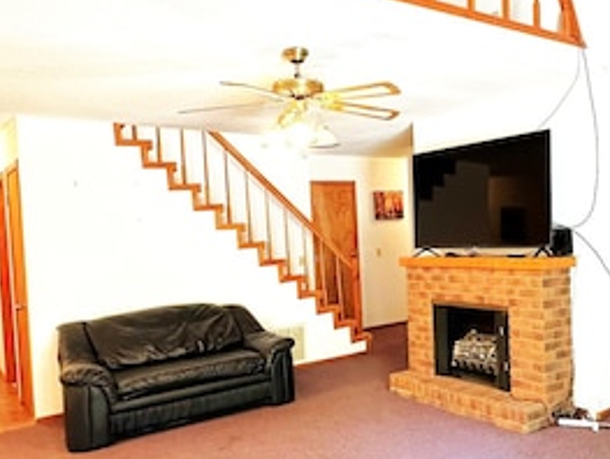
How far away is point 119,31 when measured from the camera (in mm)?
2966

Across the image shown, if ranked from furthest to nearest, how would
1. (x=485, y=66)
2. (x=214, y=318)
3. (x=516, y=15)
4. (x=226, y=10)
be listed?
(x=214, y=318) → (x=516, y=15) → (x=485, y=66) → (x=226, y=10)

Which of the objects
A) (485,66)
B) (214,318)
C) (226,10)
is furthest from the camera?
(214,318)

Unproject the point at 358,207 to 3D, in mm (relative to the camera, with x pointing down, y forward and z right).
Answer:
(-276, 7768, 777)

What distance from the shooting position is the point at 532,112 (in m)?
4.16

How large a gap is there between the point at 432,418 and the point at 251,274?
7.94ft

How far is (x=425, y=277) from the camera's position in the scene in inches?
187

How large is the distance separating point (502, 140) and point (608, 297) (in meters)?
1.36

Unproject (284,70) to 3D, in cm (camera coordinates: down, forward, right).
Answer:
(-96, 372, -8)

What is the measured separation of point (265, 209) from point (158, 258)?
1226 mm

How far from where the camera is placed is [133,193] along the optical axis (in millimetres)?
5416

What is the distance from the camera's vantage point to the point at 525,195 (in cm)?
397

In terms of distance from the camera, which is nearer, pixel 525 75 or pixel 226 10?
pixel 226 10

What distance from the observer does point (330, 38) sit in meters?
3.03

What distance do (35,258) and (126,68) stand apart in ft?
6.89

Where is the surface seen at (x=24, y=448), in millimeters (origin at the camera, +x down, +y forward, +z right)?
(1495, 4354, -1825)

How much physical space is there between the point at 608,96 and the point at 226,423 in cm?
362

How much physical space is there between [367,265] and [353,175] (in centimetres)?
122

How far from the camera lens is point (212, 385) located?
461 centimetres

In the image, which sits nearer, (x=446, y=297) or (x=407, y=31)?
(x=407, y=31)

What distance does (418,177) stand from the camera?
4.87 m

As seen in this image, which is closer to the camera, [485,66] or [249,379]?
[485,66]

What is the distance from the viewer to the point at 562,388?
382cm
